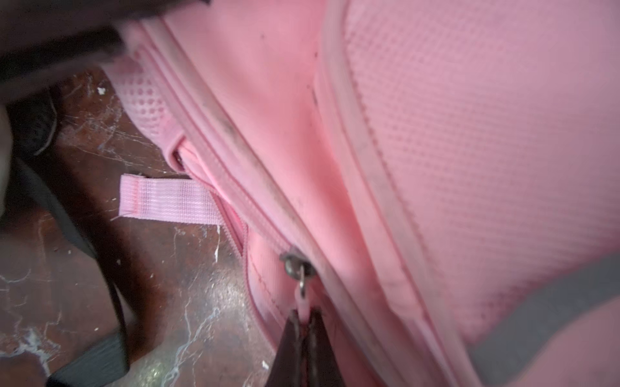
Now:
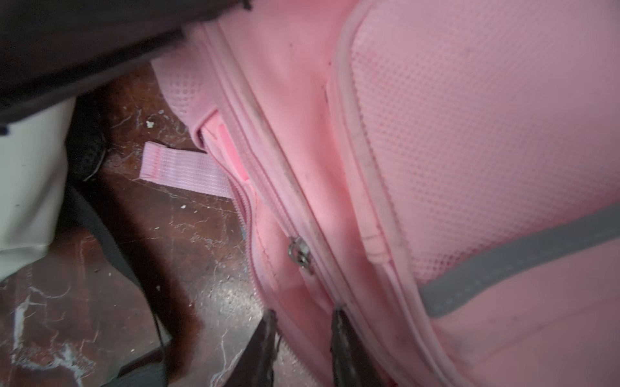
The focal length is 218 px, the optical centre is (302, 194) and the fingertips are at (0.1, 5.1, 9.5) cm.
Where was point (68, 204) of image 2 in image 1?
[19, 180]
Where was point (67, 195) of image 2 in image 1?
[17, 170]
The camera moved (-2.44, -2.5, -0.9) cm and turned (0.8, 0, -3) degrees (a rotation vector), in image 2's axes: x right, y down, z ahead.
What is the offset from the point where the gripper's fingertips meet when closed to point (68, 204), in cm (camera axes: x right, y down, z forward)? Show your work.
Same point in image 1: (19, 180)
Lens distortion: small
With the camera's turn undone = (19, 180) rotated by (-0.8, 0, 3) degrees = (20, 168)
Disparity in x = 20 − 68 = -48 px
Pixels from centre = 20 − 302 = -282 px
Depth = (focal length × move right − pixels from centre × move ahead) ÷ disparity = (218 × (-2.44) − (-282) × (-0.9)) ÷ (-48) = (-531.92 − 253.8) ÷ (-48) = -785.72 ÷ (-48) = 16.4 cm
Right of the camera = (x − centre x) × depth ÷ focal length = (68 − 302) × 16.4 ÷ 218 = -17.6 cm
Down from the camera = (y − centre y) × depth ÷ focal length = (204 − 194) × 16.4 ÷ 218 = 0.8 cm
From the fingertips = (right, down, depth) − fingertips = (-17.6, 0.8, 16.4) − (0.1, 5.1, 9.5) = (-17.7, -4.3, 6.9) cm
Is that point where the fingertips would close? no
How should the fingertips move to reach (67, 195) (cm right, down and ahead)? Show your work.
Same point in image 1: (17, 170)
Lens distortion: small
With the camera's turn undone = (17, 170) rotated by (-0.8, 0, 3) degrees = (19, 158)
Disparity in x = 19 − 67 = -48 px
Pixels from centre = 19 − 302 = -283 px
Depth = (focal length × move right − pixels from centre × move ahead) ÷ disparity = (218 × (-2.44) − (-283) × (-0.9)) ÷ (-48) = (-531.92 − 254.7) ÷ (-48) = -786.62 ÷ (-48) = 16.4 cm
Right of the camera = (x − centre x) × depth ÷ focal length = (67 − 302) × 16.4 ÷ 218 = -17.7 cm
Down from the camera = (y − centre y) × depth ÷ focal length = (195 − 194) × 16.4 ÷ 218 = 0.1 cm
From the fingertips = (right, down, depth) − fingertips = (-17.7, 0.1, 16.4) − (0.1, 5.1, 9.5) = (-17.8, -5.0, 6.9) cm
Is that point where the fingertips would close? no
